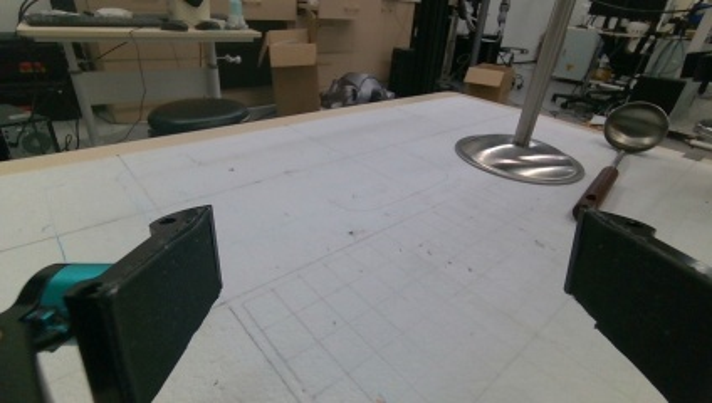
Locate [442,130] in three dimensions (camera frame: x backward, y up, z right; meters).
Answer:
(-0.538, 0.106, 0.127)

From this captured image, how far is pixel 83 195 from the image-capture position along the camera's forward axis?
11.92 inches

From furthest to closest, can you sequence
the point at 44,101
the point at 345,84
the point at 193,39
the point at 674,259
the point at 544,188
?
1. the point at 345,84
2. the point at 44,101
3. the point at 193,39
4. the point at 544,188
5. the point at 674,259

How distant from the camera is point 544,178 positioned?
391 mm

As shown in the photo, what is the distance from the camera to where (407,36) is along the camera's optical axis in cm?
315.1

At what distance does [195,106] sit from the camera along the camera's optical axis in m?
1.209

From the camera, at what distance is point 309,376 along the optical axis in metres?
0.174

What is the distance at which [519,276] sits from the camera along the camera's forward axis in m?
0.252

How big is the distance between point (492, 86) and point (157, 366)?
2.811m

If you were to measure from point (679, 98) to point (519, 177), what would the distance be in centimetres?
331.5

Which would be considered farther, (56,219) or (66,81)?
(66,81)

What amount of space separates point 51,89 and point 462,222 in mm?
2616

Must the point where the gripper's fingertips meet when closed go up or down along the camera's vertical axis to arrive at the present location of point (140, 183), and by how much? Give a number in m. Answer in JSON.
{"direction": "up", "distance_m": 0.024}

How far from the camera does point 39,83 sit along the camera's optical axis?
2058 mm

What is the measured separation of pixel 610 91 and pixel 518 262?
375.2cm

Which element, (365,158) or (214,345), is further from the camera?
(365,158)

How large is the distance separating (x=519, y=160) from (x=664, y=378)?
0.393m

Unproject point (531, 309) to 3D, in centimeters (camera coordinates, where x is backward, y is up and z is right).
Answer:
(-22.4, -6.7, 10.8)

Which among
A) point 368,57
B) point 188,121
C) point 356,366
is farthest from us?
point 368,57

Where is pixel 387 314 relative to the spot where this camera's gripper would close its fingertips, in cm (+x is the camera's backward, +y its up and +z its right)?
(-9.9, -5.8, 0.8)

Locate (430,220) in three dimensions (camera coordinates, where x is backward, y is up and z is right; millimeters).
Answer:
(-309, -16, 63)

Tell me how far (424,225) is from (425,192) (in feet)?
0.203

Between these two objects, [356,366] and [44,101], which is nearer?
[356,366]

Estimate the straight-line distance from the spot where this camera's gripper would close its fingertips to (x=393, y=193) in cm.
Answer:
23.5

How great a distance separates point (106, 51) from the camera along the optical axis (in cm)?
175.8

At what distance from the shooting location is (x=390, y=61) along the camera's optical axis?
315.8 centimetres

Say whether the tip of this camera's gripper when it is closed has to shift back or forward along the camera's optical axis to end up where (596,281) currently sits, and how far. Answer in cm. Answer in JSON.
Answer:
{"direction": "back", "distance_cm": 3.4}
